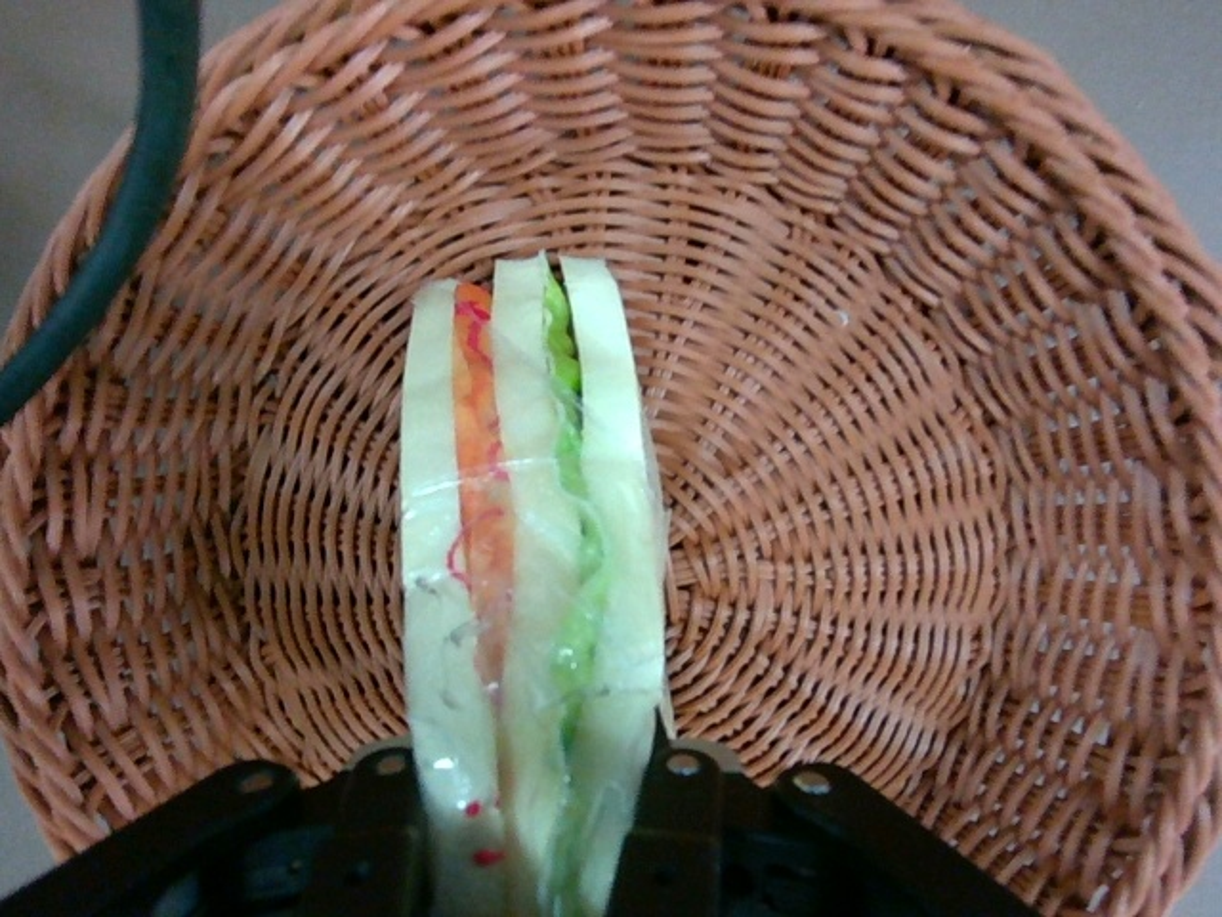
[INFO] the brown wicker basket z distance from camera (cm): 19.6
